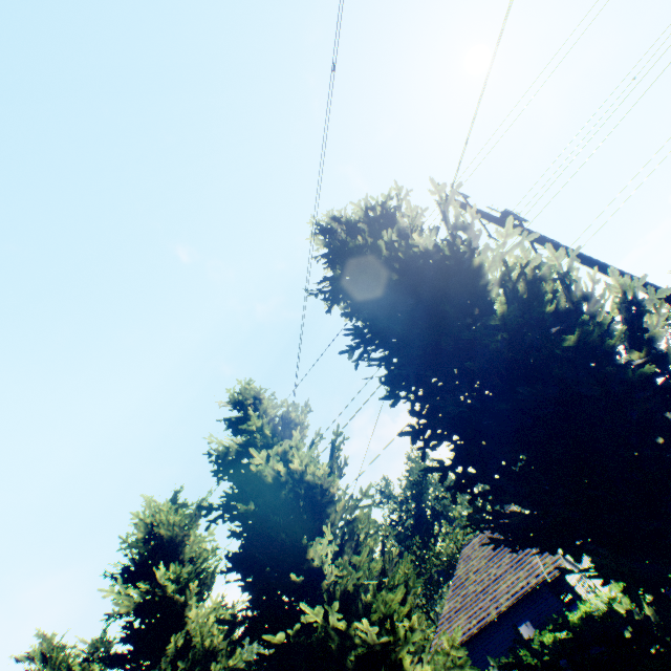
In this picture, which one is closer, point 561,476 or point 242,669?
point 561,476

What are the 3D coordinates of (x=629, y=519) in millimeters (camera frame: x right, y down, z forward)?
(3136, 1962, 3578)

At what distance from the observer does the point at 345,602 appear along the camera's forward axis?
588 centimetres

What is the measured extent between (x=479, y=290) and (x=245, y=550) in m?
6.76

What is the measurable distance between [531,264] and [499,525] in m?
3.88

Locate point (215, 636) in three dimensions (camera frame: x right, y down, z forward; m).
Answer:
(-3.01, 7.55, 8.41)

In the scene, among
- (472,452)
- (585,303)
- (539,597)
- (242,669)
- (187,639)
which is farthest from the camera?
(539,597)

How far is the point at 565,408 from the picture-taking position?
3.64 meters

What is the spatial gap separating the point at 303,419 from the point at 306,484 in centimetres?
201

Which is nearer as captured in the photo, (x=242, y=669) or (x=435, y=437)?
(x=435, y=437)

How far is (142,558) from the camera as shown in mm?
9945

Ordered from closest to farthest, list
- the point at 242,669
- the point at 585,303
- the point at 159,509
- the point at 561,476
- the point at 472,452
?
the point at 561,476 < the point at 472,452 < the point at 585,303 < the point at 242,669 < the point at 159,509

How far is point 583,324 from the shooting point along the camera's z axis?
360cm

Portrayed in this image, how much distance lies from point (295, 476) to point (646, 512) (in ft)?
17.8

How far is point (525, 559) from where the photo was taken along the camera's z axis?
21734 millimetres

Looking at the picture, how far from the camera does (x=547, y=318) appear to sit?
4.51m

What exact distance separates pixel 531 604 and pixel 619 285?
956 inches

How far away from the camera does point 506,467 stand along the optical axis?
4.55 metres

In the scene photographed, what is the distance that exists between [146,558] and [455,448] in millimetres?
10736

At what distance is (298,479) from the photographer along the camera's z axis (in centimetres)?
695

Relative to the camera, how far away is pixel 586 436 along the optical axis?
339 centimetres

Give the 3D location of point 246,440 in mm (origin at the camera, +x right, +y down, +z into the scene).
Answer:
(-2226, 2647, 8430)

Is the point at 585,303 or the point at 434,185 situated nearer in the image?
the point at 585,303
